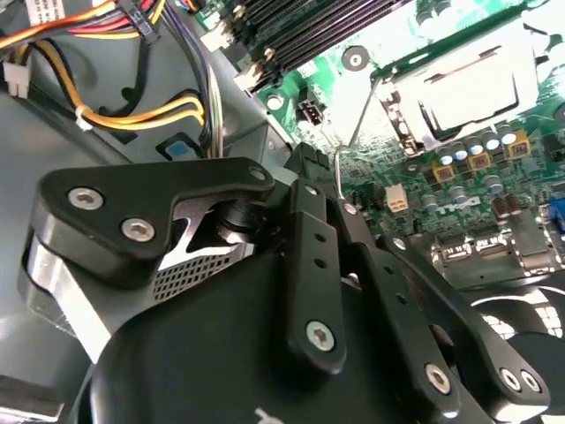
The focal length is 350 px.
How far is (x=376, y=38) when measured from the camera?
0.476 feet

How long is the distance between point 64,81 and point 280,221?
106 millimetres

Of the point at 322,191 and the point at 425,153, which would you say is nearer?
the point at 322,191

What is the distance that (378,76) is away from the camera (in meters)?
0.159

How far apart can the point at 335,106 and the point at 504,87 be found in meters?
0.075

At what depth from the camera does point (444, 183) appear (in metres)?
0.204

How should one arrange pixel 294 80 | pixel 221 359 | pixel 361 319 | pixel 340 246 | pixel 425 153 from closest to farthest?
1. pixel 221 359
2. pixel 361 319
3. pixel 340 246
4. pixel 294 80
5. pixel 425 153

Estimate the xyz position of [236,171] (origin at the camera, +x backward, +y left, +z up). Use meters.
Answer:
(-0.112, 0.015, 0.012)

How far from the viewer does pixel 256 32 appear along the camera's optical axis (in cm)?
14.3

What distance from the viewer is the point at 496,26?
138 millimetres

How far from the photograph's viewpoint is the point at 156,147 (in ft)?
0.709

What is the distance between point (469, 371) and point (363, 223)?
2.23 inches

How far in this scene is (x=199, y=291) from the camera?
0.239 feet

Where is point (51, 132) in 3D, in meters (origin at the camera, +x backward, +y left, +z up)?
(-0.193, 0.128, 0.043)

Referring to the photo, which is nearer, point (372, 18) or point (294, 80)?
point (372, 18)

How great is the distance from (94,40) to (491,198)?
0.769ft

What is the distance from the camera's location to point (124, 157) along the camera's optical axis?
0.225 m

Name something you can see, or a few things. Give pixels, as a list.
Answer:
- thin bent steel wire lever (338, 172)
